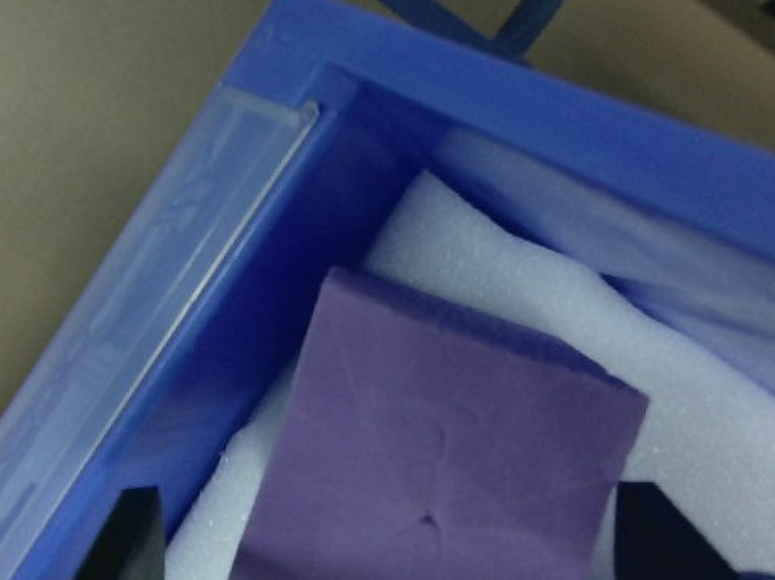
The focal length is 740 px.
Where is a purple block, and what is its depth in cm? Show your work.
Position in the image: (443, 468)
Opposite edges: (278, 433), (598, 536)
Apparent size = sqrt((598 - 278)**2 + (536 - 433)**2) = 336 px
Real size ~ 5.8 cm
Depth = focal length * real size / apparent size = 740 * 5.8 / 336 = 12.8 cm
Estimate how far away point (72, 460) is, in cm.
15.2
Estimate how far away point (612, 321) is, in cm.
18.6
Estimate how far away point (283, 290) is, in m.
0.168
